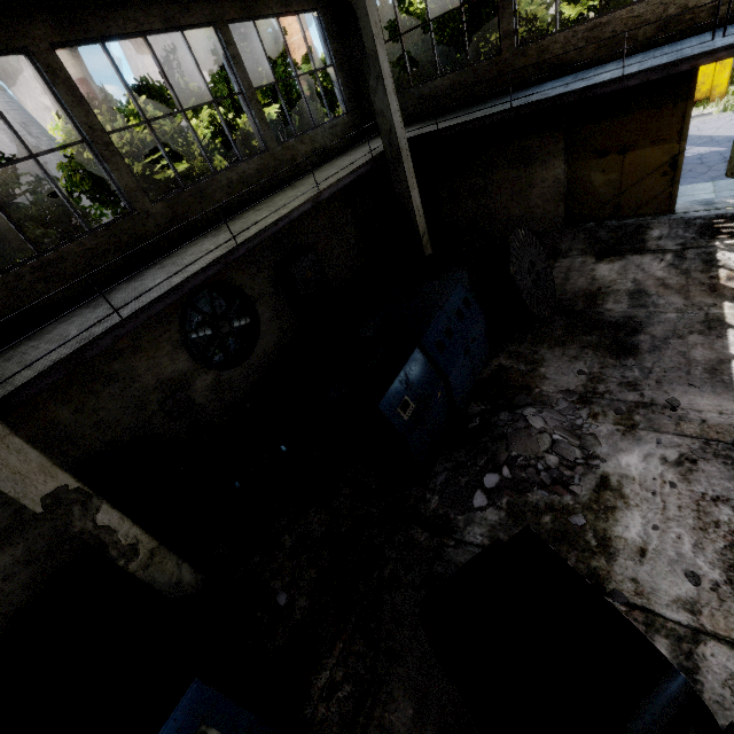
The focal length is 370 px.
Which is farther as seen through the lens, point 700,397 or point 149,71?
point 149,71

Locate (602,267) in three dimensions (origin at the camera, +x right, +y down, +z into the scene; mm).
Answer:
(6116, -2574, 9523)

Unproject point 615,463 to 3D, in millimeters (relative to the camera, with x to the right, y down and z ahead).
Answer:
(3734, 1458, 5520)

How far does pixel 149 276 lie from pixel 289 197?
3.64 m

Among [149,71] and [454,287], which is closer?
[454,287]

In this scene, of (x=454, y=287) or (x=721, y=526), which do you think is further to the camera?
(x=454, y=287)

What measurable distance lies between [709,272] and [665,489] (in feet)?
19.6

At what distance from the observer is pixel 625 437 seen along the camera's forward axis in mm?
5785

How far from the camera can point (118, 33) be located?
6.80m

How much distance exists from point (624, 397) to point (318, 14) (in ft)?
42.9

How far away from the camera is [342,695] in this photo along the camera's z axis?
4.41 metres

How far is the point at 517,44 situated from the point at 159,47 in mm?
94444

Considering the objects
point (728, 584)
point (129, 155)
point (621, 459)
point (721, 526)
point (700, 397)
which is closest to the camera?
point (728, 584)

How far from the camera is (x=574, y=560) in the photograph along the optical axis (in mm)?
4734

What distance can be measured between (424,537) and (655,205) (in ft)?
37.7

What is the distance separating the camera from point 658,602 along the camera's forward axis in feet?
13.6

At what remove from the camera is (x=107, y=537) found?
15.8 feet

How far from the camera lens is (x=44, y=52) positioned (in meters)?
6.01

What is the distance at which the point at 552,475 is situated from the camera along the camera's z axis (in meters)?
5.61

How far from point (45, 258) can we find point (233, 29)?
19.5 meters

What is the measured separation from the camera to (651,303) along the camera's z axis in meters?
7.93

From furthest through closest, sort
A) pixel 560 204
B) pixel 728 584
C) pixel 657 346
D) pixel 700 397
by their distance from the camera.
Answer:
pixel 560 204
pixel 657 346
pixel 700 397
pixel 728 584

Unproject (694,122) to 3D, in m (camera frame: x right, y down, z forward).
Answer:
(14.97, -11.20, 16.78)
